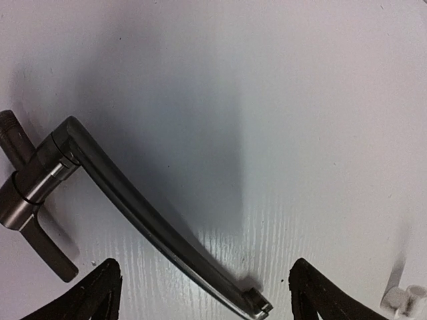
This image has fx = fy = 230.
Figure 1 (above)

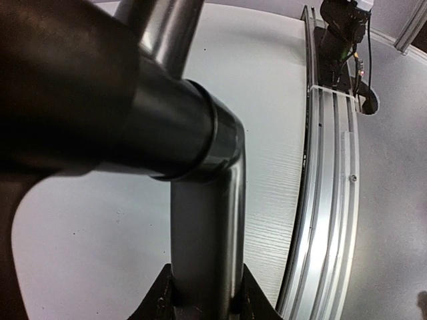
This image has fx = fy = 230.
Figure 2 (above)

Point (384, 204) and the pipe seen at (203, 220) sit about 36.4 centimetres from each other.
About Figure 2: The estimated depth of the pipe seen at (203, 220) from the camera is 6.8 centimetres.
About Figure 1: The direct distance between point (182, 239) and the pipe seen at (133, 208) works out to 3.7 centimetres.
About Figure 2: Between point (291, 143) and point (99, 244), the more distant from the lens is point (291, 143).
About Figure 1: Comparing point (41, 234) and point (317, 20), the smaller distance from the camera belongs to point (41, 234).
